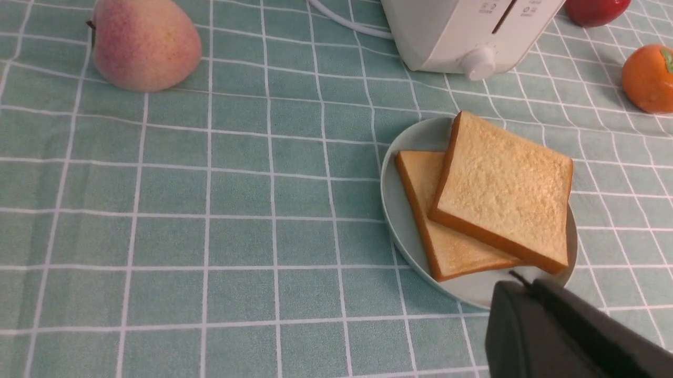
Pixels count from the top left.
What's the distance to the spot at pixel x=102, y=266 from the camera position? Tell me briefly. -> Roughly 11.8 in.
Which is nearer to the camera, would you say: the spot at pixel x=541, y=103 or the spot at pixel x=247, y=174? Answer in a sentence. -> It's the spot at pixel x=247, y=174.
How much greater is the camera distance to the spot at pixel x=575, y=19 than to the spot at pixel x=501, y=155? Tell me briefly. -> About 8.1 in.
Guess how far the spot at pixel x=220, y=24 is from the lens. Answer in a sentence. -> The depth is 17.0 in.
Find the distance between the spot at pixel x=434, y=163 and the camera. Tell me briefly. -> Estimated at 15.4 in.
